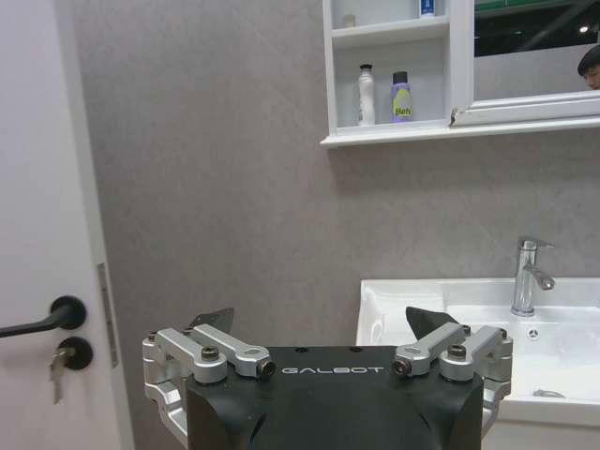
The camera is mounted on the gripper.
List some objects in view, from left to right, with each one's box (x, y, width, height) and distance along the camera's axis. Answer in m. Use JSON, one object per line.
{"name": "white door", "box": [0, 0, 133, 450], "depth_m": 0.551}
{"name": "black door handle", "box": [0, 296, 86, 42], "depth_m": 0.552}
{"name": "metal key", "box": [50, 347, 25, 58], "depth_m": 0.544}
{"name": "white wall cabinet", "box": [322, 0, 278, 147], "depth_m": 0.912}
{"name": "white sink", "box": [356, 278, 244, 150], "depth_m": 0.835}
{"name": "white bottle", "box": [358, 64, 17, 63], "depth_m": 0.891}
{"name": "purple bottle", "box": [392, 71, 20, 52], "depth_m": 0.880}
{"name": "chrome faucet", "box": [511, 236, 44, 81], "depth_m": 0.879}

